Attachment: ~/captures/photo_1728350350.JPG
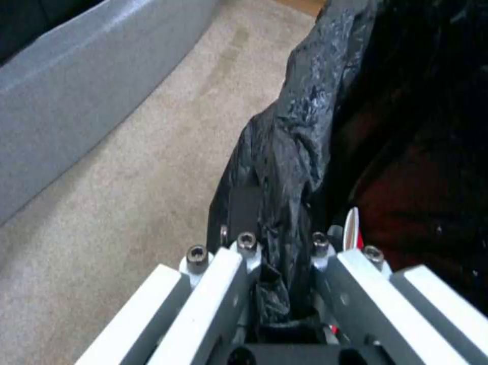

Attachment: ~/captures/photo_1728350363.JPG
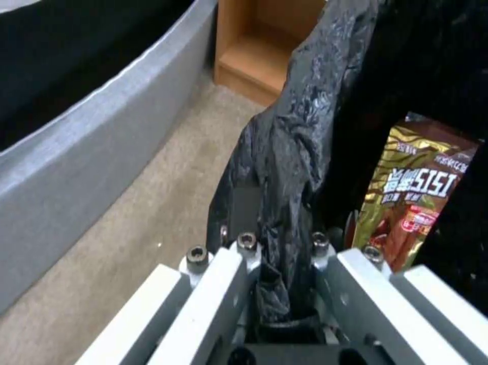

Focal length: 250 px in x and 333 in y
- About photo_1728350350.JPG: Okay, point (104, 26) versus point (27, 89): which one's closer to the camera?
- Point (27, 89).
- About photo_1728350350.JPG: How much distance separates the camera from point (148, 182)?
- 51.1 cm.
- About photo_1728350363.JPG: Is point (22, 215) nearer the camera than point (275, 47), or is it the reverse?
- Point (22, 215).
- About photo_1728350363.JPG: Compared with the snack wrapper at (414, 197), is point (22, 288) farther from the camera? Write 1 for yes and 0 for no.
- 1
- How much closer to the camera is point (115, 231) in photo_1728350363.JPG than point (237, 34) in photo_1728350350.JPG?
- 28.6 cm.
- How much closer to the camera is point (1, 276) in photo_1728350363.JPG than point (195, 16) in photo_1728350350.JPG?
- 30.9 cm.
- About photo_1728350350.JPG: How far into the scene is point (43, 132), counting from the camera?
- 41.6 cm.
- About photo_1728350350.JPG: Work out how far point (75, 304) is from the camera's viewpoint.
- 39.4 cm.
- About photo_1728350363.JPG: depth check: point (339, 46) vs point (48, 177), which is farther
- Point (48, 177).
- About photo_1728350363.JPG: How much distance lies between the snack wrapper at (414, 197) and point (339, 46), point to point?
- 12.7 cm.
